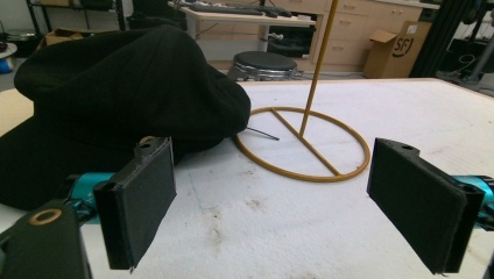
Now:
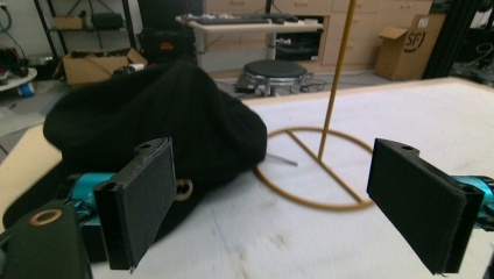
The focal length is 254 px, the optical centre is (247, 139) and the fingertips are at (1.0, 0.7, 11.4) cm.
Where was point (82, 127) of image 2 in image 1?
[57, 79]
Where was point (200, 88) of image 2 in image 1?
[185, 50]
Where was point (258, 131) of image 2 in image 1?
[241, 99]
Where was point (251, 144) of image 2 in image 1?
[233, 109]
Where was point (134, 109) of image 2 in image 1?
[113, 62]
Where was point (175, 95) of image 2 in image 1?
[157, 53]
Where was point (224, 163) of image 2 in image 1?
[204, 124]
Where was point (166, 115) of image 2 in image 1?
[146, 70]
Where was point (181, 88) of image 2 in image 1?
[164, 46]
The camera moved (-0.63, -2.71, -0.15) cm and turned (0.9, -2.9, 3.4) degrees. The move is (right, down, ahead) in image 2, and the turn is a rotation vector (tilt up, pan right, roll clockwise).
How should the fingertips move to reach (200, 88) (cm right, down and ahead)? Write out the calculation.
In image 1: (185, 50)
Lens distortion: small
Without the rotation = (185, 50) rotated by (-0.9, 2.9, -3.4) degrees = (194, 59)
Disparity in y = 59 - 88 = -29 px
Pixels from centre = 59 - 139 = -80 px
Depth = (focal length · move down - pixels from centre · move ahead) / disparity = (254 · (-2.71) - (-80) · (-0.15)) / (-29) = (-688.34 - 12) / (-29) = -700.34 / (-29) = 24.1 cm
Right of the camera = (x - centre x) · depth / focal length = (200 - 247) · 24.1 / 254 = -4.5 cm
Down from the camera = (y - centre y) · depth / focal length = (88 - 139) · 24.1 / 254 = -4.8 cm
Offset = (right, down, depth) - fingertips = (-4.5, -4.8, 24.1) - (1.0, 0.7, 11.4) = (-5.5, -5.5, 12.7) cm
Between the fingers? no
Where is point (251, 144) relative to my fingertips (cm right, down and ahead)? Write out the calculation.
In image 1: (233, 109)
Lens distortion: small
Without the rotation = (233, 109) rotated by (-0.9, 2.9, -3.4) degrees = (244, 114)
Disparity in y = 114 - 144 = -30 px
Pixels from centre = 114 - 139 = -25 px
Depth = (focal length · move down - pixels from centre · move ahead) / disparity = (254 · (-2.71) - (-25) · (-0.15)) / (-30) = (-688.34 - 3.75) / (-30) = -692.09 / (-30) = 23.1 cm
Right of the camera = (x - centre x) · depth / focal length = (251 - 247) · 23.1 / 254 = 0.4 cm
Down from the camera = (y - centre y) · depth / focal length = (144 - 139) · 23.1 / 254 = 0.5 cm
Offset = (right, down, depth) - fingertips = (0.4, 0.5, 23.1) - (1.0, 0.7, 11.4) = (-0.6, -0.2, 11.7) cm
Between the fingers? no
